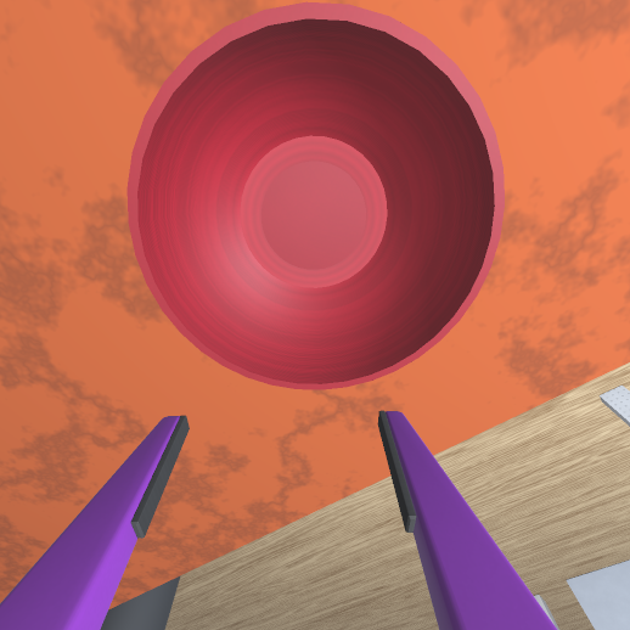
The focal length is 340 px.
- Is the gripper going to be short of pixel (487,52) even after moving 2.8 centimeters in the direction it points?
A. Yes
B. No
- A
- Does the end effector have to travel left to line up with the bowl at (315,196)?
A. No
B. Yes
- A
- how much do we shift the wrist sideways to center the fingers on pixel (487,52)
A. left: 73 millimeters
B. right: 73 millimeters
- B
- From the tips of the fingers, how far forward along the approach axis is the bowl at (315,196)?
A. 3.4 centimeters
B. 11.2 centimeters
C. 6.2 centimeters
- C
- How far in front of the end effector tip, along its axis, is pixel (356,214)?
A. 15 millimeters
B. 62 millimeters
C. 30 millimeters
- B
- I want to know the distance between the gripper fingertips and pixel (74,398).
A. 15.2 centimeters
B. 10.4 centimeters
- A
